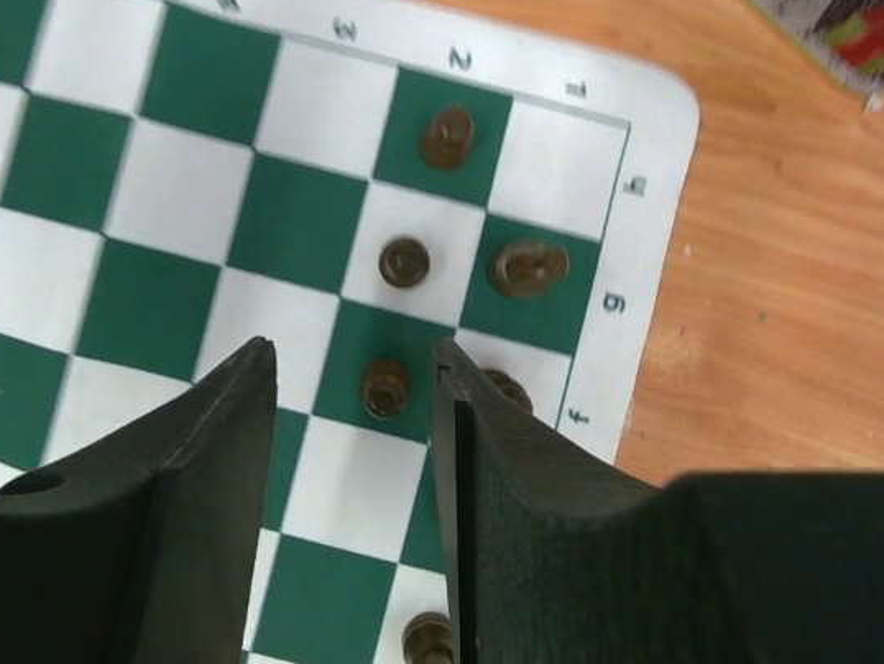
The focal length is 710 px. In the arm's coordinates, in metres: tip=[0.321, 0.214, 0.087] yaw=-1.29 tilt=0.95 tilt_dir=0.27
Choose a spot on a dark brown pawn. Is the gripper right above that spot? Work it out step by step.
Dark brown pawn: pixel (383, 377)
Spot straight below the gripper: (357, 348)
Gap right in the image ≈ 0.008 m
Gap up in the image ≈ -0.008 m
Image right, in the arm's axes = (cos(yaw), sin(yaw)) = (cos(-1.29), sin(-1.29)) = (0.277, -0.961)
Image up, in the arm's axes = (-sin(yaw), cos(yaw)) = (0.961, 0.277)
Move = gap right × image right + gap up × image up = 0.008 × (0.277, -0.961) + (-0.008) × (0.961, 0.277) = (-0.005, -0.010) m
New position = tip + move = (0.321, 0.214) + (-0.005, -0.010) = (0.316, 0.204) m
Distance to move = √((-0.005)² + (-0.010)²) = 0.011 m
Lined up (within 0.02 m)? 0.011 < 0.02, so yes
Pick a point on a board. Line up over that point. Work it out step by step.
Board: pixel (117, 186)
Spot straight below the gripper: (357, 348)
Gap right in the image ≈ -0.074 m
Gap up in the image ≈ 0.049 m
Image right, in the arm's axes = (cos(yaw), sin(yaw)) = (cos(-1.29), sin(-1.29)) = (0.277, -0.961)
Image up, in the arm's axes = (-sin(yaw), cos(yaw)) = (0.961, 0.277)
Move = gap right × image right + gap up × image up = -0.074 × (0.277, -0.961) + 0.049 × (0.961, 0.277) = (0.027, 0.085) m
New position = tip + move = (0.321, 0.214) + (0.027, 0.085) = (0.348, 0.299) m
Distance to move = √(0.027² + 0.085²) = 0.089 m
Lined up already (within 0.02 m)? 0.089 ≥ 0.02, so no
